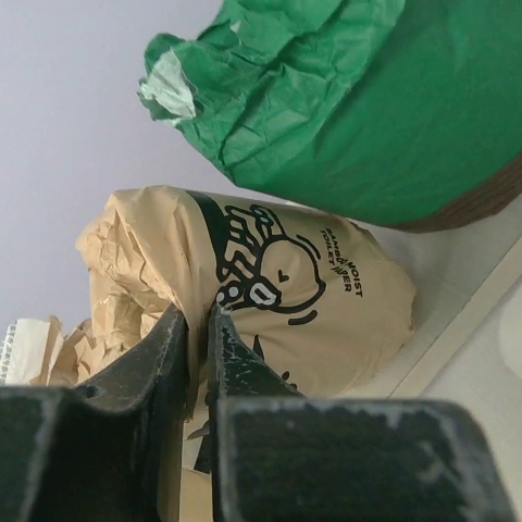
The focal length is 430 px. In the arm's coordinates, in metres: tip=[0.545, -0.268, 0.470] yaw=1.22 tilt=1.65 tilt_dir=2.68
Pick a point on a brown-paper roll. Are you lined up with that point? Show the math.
Brown-paper roll: pixel (318, 298)
Where the gripper would land if it went straight down: (222, 317)
Offset right in the picture ~ 0.018 m
Offset up in the picture ~ 0.012 m
Picture right, in the arm's axes = (cos(yaw), sin(yaw)) = (cos(1.22), sin(1.22)) = (0.344, 0.939)
Picture up, in the arm's axes = (-sin(yaw), cos(yaw)) = (-0.939, 0.344)
Move = offset right * picture right + offset up * picture up = 0.018 * (0.344, 0.939) + 0.012 * (-0.939, 0.344) = (-0.005, 0.021) m
New position = tip + move = (0.545, -0.268) + (-0.005, 0.021) = (0.540, -0.247) m
Length of the move = sqrt((-0.005)**2 + 0.021**2) = 0.022 m
Lined up (within 0.02 m)? 0.022 >= 0.02, so no
